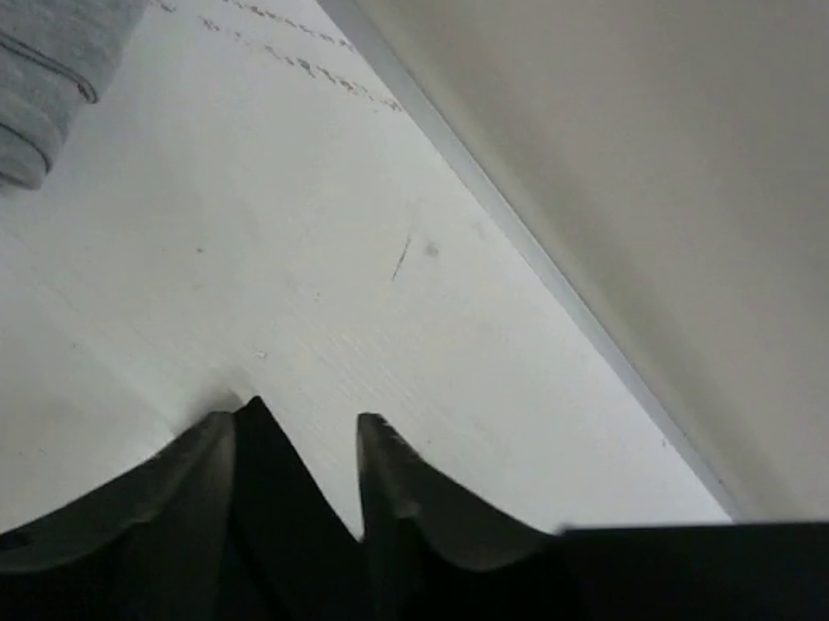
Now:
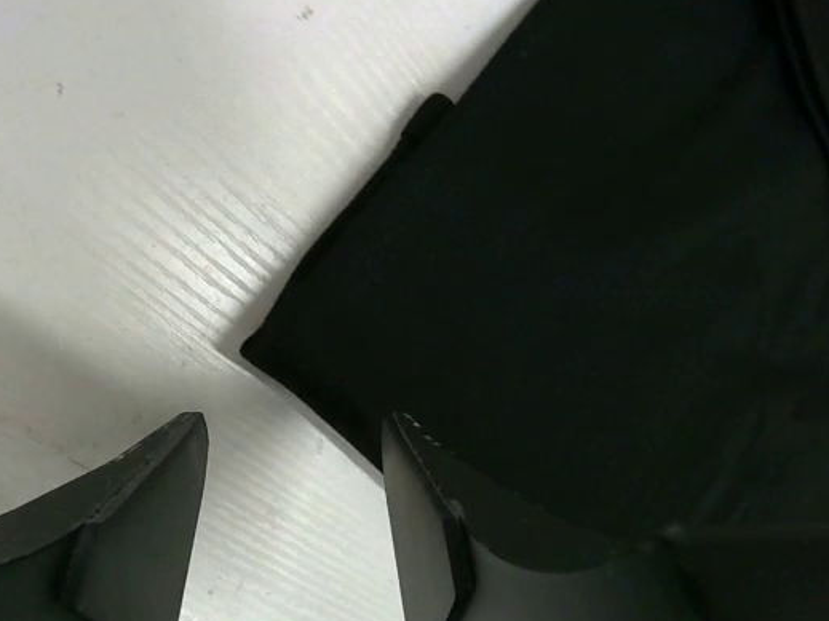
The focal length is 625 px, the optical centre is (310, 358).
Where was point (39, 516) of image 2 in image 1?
on the gripper
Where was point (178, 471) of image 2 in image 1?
on the gripper
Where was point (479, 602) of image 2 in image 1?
on the gripper
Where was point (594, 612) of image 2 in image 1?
on the gripper
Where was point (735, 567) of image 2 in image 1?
on the gripper
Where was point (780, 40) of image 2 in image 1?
out of view
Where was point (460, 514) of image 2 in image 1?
on the gripper
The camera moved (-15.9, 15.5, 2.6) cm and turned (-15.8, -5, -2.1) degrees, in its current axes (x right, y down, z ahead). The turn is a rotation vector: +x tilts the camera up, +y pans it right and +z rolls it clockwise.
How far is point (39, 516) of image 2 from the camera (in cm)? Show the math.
Match in image 1: it moves with the camera, so can't triangulate
Depth ≈ 8.5 cm
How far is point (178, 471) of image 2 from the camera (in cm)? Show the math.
Match in image 1: it moves with the camera, so can't triangulate
Depth ≈ 12.3 cm
